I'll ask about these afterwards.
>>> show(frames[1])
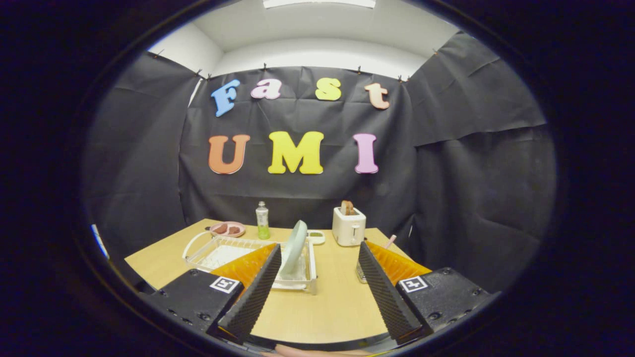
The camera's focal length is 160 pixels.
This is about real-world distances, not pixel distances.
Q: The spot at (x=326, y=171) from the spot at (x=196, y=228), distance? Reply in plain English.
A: Just about 905 millimetres.
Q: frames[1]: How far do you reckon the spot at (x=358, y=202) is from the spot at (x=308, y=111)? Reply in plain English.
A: My estimate is 773 millimetres.
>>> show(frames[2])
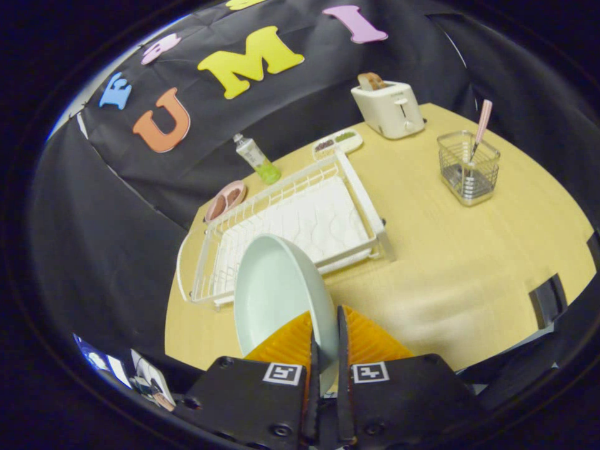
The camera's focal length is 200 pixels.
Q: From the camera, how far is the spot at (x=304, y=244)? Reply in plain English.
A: Depth: 372 millimetres.
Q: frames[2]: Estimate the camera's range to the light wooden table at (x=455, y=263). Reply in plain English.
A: 208 millimetres.
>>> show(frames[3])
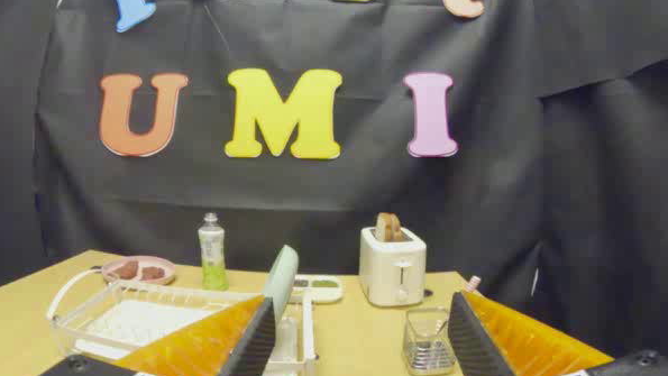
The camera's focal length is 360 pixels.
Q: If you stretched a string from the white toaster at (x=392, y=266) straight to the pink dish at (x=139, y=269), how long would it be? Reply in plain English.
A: The distance is about 634 millimetres.
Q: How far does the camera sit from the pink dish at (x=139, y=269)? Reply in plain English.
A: It's roughly 820 millimetres from the lens.
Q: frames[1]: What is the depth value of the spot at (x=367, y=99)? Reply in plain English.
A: The camera is 1000 millimetres from the spot at (x=367, y=99).
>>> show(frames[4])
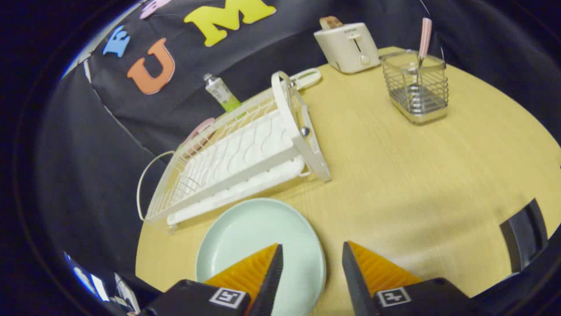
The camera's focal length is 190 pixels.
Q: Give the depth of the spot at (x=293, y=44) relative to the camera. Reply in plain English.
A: I'd estimate 639 millimetres.
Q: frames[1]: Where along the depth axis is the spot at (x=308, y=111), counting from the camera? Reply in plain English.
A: 971 millimetres, roughly.
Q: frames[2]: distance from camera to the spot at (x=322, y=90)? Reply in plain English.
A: It's 597 millimetres away.
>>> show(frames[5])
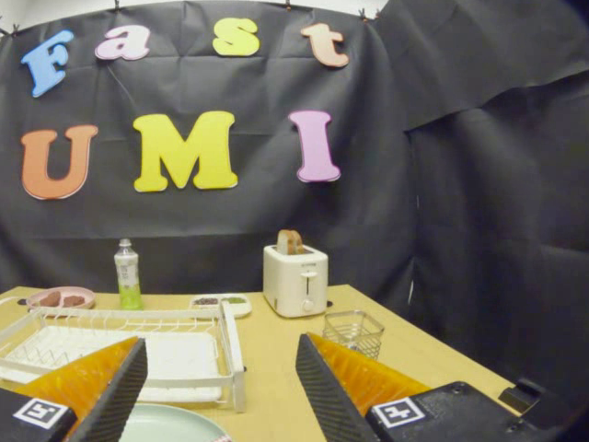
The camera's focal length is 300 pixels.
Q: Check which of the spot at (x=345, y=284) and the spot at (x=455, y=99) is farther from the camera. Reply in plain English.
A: the spot at (x=345, y=284)
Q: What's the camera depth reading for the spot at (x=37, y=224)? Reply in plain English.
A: About 724 millimetres from the camera.
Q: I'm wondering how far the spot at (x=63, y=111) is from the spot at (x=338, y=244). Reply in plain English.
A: Around 1154 millimetres, point to point.
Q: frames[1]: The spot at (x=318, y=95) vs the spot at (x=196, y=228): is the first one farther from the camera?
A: Yes.
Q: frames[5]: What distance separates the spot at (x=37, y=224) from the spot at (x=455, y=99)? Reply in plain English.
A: Looks like 1484 millimetres.
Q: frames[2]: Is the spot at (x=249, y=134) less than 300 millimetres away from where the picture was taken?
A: No.
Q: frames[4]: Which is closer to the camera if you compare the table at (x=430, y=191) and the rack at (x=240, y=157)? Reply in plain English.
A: The table, it seems.
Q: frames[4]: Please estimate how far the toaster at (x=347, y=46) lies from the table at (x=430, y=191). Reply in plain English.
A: Best guess: 431 millimetres.
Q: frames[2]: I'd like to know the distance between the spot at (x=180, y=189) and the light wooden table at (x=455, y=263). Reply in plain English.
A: They're about 1100 millimetres apart.
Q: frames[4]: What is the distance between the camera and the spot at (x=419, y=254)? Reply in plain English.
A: Roughly 106 millimetres.
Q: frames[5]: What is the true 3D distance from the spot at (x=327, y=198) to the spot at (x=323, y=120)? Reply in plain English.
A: Roughly 331 millimetres in a straight line.
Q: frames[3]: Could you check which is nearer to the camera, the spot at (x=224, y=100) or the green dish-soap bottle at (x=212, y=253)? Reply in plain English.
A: The green dish-soap bottle at (x=212, y=253) sits closer.
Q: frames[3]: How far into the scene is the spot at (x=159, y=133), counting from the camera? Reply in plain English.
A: Close to 1018 millimetres.
